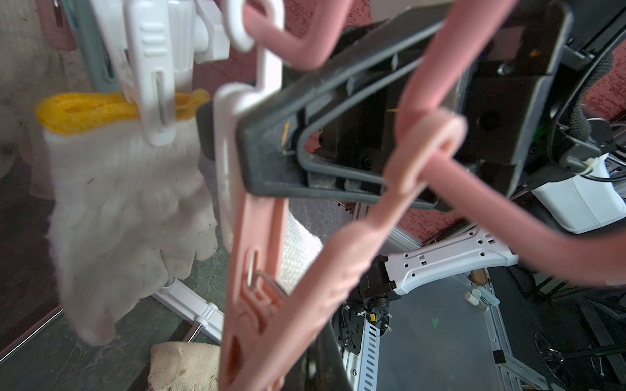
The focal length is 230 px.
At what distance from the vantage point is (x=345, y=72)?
55 millimetres

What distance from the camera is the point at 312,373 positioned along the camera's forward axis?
6.2 centimetres

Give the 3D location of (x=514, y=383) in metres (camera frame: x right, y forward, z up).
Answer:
(0.545, 0.616, -0.476)

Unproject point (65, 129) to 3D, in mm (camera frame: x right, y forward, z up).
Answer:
(-105, 95, 26)

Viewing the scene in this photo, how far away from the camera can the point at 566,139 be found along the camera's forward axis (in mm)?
144

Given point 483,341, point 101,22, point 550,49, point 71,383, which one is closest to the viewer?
point 550,49

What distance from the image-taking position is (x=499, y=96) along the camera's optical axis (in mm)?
78

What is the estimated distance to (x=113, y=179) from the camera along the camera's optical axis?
0.385 feet

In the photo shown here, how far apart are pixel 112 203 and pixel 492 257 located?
0.457 meters

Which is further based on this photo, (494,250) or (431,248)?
(431,248)

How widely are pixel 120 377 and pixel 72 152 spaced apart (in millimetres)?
365

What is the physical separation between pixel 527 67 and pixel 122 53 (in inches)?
6.31

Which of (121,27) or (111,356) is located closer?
(121,27)

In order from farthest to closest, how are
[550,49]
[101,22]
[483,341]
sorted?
[483,341] → [101,22] → [550,49]

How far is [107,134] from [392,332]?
616mm

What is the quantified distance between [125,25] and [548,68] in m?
0.153

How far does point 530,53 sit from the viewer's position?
75 mm

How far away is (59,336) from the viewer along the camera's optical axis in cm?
30.8

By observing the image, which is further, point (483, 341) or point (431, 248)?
point (483, 341)

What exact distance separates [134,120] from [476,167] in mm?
153

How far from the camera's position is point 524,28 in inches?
2.95

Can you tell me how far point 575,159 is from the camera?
0.150m

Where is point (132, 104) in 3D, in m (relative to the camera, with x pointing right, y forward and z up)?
(-0.086, 0.107, 0.041)
